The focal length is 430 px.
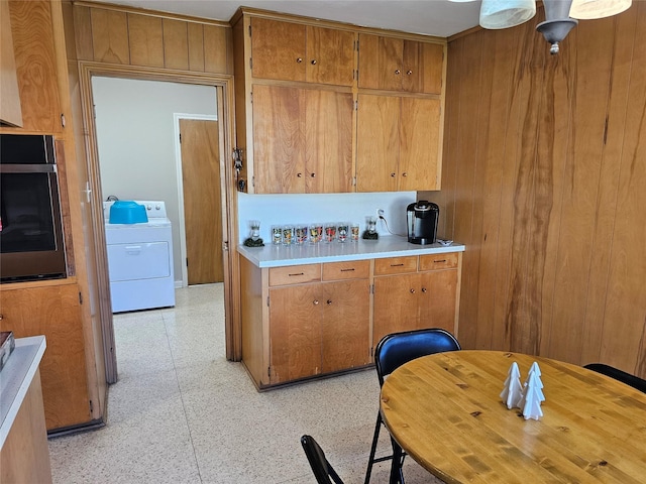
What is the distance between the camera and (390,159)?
3.21m

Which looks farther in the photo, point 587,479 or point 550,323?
point 550,323

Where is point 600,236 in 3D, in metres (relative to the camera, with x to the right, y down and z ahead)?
(1.47, -0.03, 2.27)

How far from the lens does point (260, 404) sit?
8.86 feet

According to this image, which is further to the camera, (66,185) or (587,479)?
(66,185)

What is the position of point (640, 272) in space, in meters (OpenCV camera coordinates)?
(1.55, 0.15, 2.09)

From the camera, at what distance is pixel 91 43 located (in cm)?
258

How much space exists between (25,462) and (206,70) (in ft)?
7.93

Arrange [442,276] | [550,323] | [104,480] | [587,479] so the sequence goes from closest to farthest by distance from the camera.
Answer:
[587,479] < [104,480] < [550,323] < [442,276]

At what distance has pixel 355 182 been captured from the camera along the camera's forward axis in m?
3.13

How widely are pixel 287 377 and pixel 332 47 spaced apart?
2251 millimetres

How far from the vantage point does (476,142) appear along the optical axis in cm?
302

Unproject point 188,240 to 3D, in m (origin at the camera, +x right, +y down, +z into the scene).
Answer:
(-1.64, -0.02, 5.19)

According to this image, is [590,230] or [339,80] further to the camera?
[339,80]

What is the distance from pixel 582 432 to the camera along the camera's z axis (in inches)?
50.0

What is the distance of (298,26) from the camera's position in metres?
2.78

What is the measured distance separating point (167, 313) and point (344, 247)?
232 centimetres

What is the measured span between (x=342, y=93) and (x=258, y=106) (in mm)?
609

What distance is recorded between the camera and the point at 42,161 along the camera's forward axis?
203 centimetres

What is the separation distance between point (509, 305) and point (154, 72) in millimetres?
2783

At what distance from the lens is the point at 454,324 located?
3344mm

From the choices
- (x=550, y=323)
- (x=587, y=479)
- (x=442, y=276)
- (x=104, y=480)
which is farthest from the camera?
(x=442, y=276)

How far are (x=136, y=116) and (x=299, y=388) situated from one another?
3.57 meters
